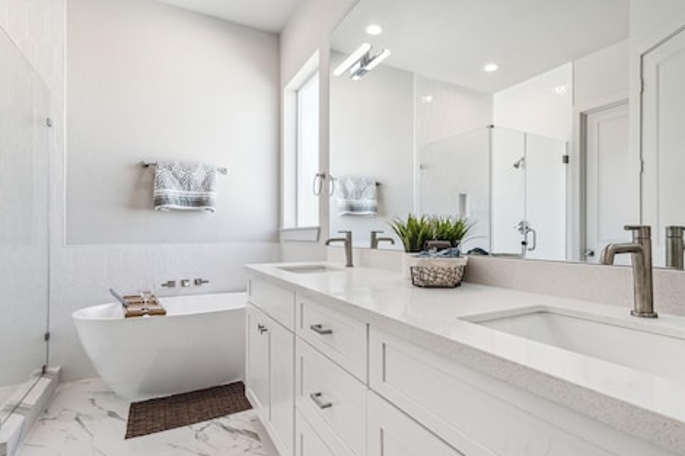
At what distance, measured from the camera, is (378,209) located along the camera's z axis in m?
1.95

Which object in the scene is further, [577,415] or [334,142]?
[334,142]

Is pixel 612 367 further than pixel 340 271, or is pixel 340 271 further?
pixel 340 271

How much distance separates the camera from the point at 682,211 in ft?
2.49

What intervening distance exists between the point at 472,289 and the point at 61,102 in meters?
2.88

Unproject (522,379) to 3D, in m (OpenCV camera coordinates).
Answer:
(0.23, 0.20, 0.48)

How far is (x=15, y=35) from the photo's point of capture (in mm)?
2675

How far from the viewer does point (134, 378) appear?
2269mm

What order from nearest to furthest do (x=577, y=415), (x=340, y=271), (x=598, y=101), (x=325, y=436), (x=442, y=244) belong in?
1. (x=577, y=415)
2. (x=598, y=101)
3. (x=325, y=436)
4. (x=442, y=244)
5. (x=340, y=271)

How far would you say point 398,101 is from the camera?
1813 mm

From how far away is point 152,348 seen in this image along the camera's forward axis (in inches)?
89.0

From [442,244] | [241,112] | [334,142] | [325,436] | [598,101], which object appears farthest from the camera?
[241,112]

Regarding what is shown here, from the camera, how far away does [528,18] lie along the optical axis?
1.15 m

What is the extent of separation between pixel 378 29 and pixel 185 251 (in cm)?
209

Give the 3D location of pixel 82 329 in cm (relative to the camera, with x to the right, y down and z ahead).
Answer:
(-138, 55, 223)

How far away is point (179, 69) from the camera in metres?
3.10

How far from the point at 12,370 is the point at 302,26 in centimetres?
271

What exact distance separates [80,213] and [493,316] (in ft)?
9.36

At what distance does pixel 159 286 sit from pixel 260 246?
0.79 meters

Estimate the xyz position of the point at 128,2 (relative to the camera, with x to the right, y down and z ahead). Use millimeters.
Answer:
(-1469, -1572, 2961)

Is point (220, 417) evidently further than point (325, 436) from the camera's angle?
Yes

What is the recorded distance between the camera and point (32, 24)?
2.72m

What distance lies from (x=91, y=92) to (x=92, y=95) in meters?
0.02
